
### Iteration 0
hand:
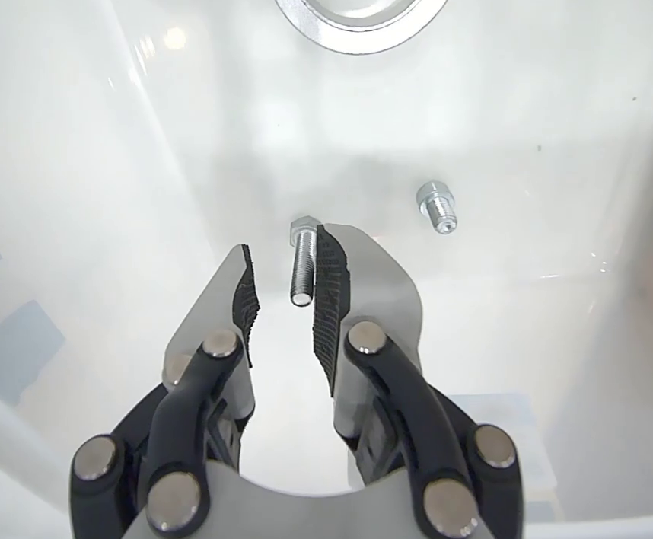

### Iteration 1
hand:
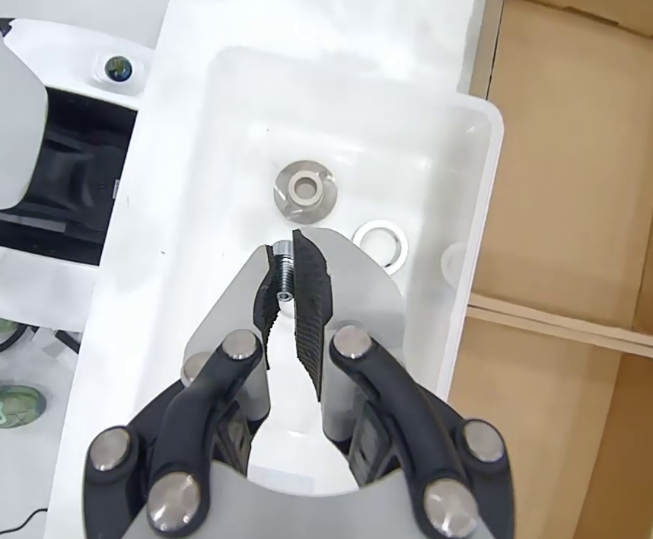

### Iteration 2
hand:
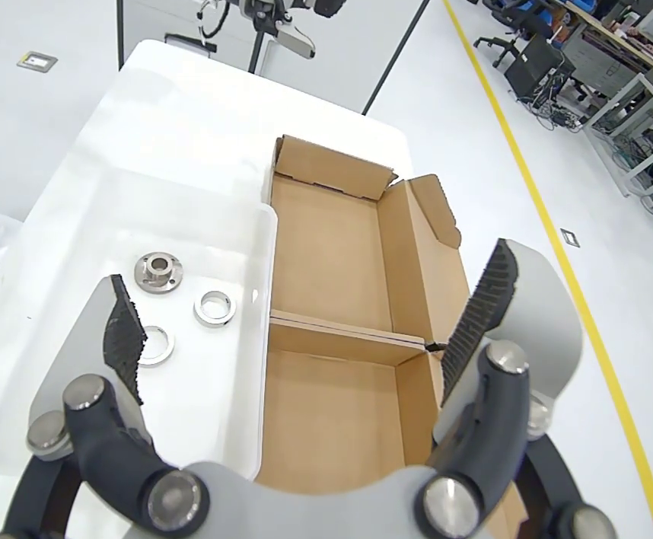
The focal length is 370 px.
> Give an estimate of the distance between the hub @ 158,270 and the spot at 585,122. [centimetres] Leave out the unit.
460.9
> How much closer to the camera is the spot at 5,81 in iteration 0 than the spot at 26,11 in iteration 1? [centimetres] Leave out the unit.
84.7
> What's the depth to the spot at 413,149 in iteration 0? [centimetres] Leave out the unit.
12.6
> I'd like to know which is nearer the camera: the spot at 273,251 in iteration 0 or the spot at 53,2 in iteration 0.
spot at 53,2 in iteration 0
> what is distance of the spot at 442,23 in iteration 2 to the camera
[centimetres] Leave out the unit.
372.2
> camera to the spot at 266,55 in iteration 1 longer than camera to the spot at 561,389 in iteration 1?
no
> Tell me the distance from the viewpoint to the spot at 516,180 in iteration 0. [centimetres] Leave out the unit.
13.1
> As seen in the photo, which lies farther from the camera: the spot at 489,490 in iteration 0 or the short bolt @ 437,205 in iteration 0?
short bolt @ 437,205 in iteration 0
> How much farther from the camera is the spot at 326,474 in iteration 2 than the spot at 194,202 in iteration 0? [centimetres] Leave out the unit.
26.3
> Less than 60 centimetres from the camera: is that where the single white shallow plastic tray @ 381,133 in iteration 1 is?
yes
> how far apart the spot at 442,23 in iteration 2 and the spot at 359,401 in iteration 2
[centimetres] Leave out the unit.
443.1
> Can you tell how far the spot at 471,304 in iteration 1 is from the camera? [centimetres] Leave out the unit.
26.4
